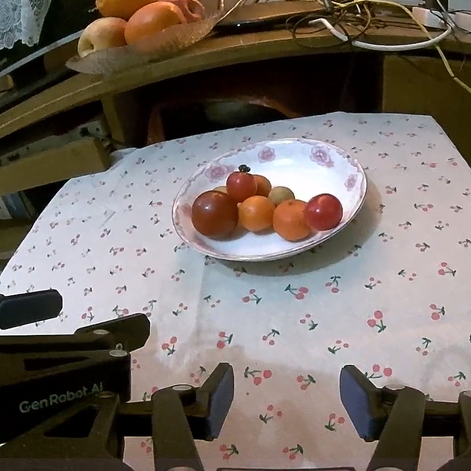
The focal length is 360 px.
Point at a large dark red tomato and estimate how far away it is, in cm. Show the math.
Pixel: (215, 214)
Edge pixels: (214, 190), (214, 239)
Size in the image = 239 - 190 = 49 px
Physical size ~ 4.2 cm
Depth = focal length * physical size / size in the image = 360 * 4.2 / 49 = 30.9 cm
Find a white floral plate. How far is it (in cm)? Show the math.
Pixel: (324, 175)
Edge pixels: (172, 224), (365, 176)
Size in the image = sqrt((365 - 172)**2 + (224 - 176)**2) = 199 px
Physical size ~ 17.8 cm
Depth = focal length * physical size / size in the image = 360 * 17.8 / 199 = 32.2 cm
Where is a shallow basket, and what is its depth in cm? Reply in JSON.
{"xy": [133, 53], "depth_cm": 35.3}
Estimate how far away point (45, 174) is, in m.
0.471
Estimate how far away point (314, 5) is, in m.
0.456
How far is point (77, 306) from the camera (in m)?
0.296
